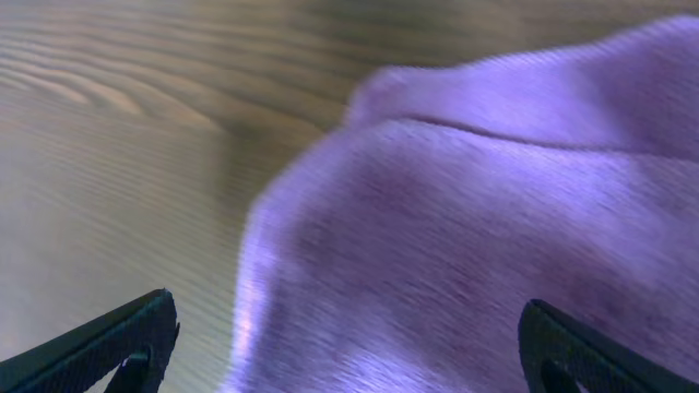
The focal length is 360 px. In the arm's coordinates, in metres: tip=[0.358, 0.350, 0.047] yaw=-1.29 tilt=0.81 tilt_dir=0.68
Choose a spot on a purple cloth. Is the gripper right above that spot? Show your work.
Purple cloth: at (493, 218)
Where the gripper would land: (394, 318)
Gap right in the image ≈ 0.041 m
Gap up in the image ≈ 0.036 m
Image right, in the arm's axes = (cos(yaw), sin(yaw)) = (cos(-1.29), sin(-1.29)) = (0.277, -0.961)
Image up, in the arm's axes = (-sin(yaw), cos(yaw)) = (0.961, 0.277)
Move = gap right × image right + gap up × image up = 0.041 × (0.277, -0.961) + 0.036 × (0.961, 0.277) = (0.046, -0.029) m
Target = tip + move = (0.358, 0.350) + (0.046, -0.029) = (0.404, 0.321) m
Distance to move = √(0.046² + (-0.029)²) = 0.054 m
Lined up (within 0.02 m)? 0.054 ≥ 0.02, so no
